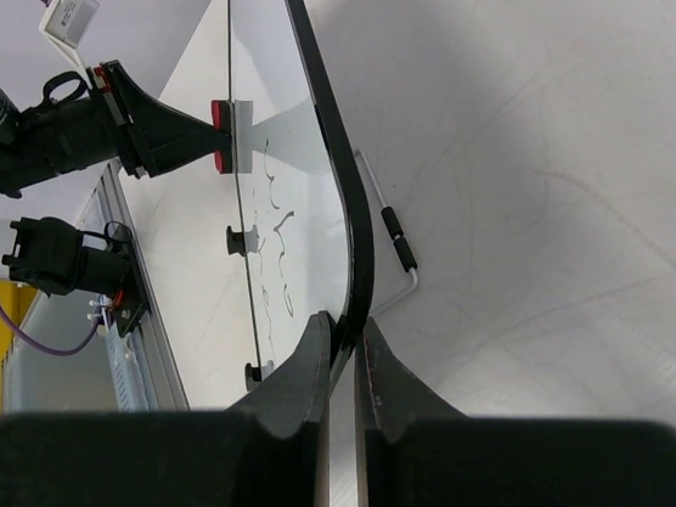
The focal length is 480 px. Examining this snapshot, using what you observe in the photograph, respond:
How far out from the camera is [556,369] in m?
0.257

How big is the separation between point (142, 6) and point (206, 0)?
10.4 centimetres

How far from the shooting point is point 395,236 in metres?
0.357

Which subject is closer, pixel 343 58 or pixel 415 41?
pixel 415 41

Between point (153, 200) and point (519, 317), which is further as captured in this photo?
point (153, 200)

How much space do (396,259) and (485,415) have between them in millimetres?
126

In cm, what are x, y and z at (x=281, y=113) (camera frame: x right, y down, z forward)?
(-2.1, -5.3, 18.1)

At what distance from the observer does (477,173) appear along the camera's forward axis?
0.326 m

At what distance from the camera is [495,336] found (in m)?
0.286

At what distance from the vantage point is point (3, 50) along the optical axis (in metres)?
0.746

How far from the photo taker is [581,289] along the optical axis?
0.259 metres

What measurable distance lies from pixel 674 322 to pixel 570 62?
0.563 ft

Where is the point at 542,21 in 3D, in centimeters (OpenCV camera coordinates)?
(13.8, -15.7, 32.0)

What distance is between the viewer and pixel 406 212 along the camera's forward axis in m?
0.361

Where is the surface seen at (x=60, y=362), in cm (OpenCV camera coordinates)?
(-48.5, 19.1, 82.6)

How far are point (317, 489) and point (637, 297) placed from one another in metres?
0.239

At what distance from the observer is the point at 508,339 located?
11.04 inches

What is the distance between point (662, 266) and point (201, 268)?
1.528ft

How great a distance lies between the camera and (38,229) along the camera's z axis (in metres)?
0.595

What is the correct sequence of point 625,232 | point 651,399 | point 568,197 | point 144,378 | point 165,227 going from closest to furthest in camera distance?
point 651,399, point 625,232, point 568,197, point 144,378, point 165,227

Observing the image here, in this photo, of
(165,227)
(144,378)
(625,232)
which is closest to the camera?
(625,232)

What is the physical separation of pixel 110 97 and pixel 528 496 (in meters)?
0.455

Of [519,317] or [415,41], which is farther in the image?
[415,41]
